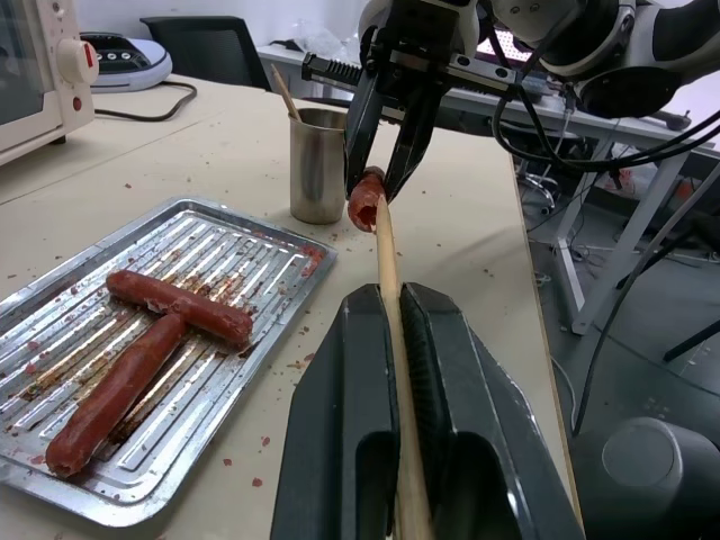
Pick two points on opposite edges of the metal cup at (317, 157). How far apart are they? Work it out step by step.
Actual span ≈ 10.0 cm
Edge pixels: (317, 109), (317, 223)
Apparent span = 223 - 109 = 114 px
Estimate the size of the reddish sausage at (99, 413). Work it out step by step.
Actual span ≈ 9.4 cm
Edge pixels: (54, 471), (177, 315)
Apparent span = sqrt((177 - 54)^2 + (471 - 315)^2) = 199 px
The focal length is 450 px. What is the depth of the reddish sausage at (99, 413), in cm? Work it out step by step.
Depth = focal length * actual span / apparent span = 450 * 9.4 / 199 = 21.3 cm
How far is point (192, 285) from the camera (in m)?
0.294
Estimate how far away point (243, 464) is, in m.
0.197
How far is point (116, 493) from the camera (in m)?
0.172
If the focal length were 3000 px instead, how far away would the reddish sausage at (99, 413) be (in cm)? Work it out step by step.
Depth = focal length * actual span / apparent span = 3000 * 9.4 / 199 = 141.7 cm
